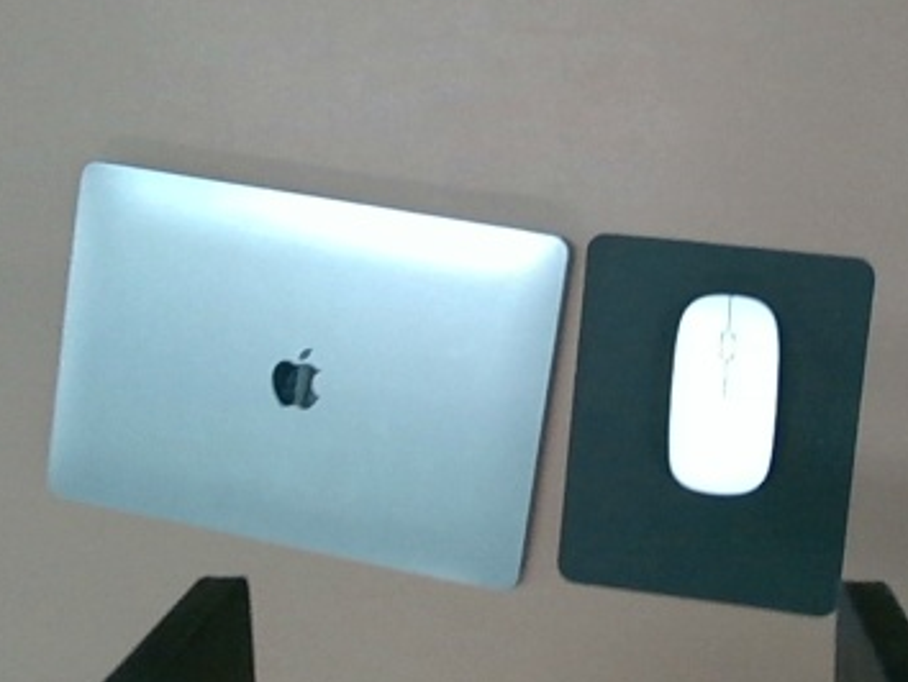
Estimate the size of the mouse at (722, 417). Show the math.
Physical span: about 11.2 cm
Opposite edges: (717, 494), (730, 297)
Apparent span = sqrt((730 - 717)^2 + (494 - 297)^2) = 197 px
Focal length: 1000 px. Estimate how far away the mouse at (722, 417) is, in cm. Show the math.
Distance = focal length * physical span / apparent span = 1000 * 11.2 / 197 = 56.9 cm
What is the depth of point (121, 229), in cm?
60.6
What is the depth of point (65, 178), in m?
0.614
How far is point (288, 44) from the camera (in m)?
0.595
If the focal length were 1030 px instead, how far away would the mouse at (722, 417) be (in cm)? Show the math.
Distance = focal length * physical span / apparent span = 1030 * 11.2 / 197 = 58.6 cm
